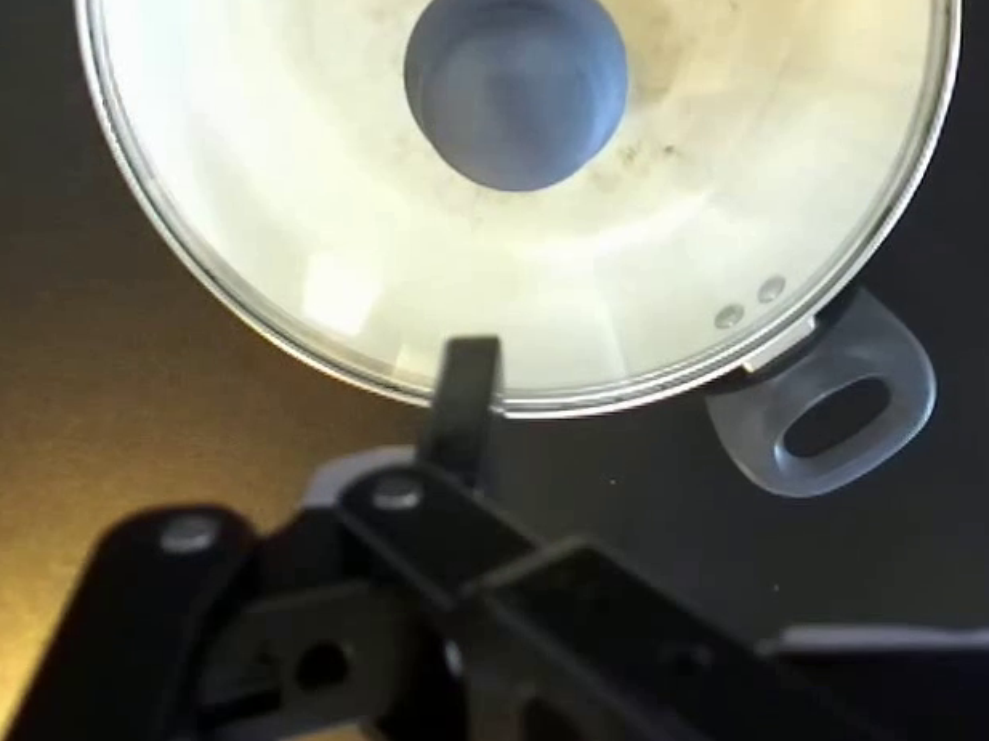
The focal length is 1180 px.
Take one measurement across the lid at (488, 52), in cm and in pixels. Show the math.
Real size ≈ 26.8 cm
Opposite edges: (87, 52), (954, 52)
Size in the image = 954 - 87 = 867 px
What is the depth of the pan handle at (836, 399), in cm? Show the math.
Real size ≈ 7.7 cm
Opposite edges: (741, 466), (917, 344)
Size in the image = sqrt((917 - 741)^2 + (466 - 344)^2) = 214 px
Distance from the camera = focal length * real size / size in the image = 1180 * 7.7 / 214 = 42.5 cm
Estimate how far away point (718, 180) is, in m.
0.439
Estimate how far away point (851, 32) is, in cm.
38.6
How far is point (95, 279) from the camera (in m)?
0.479
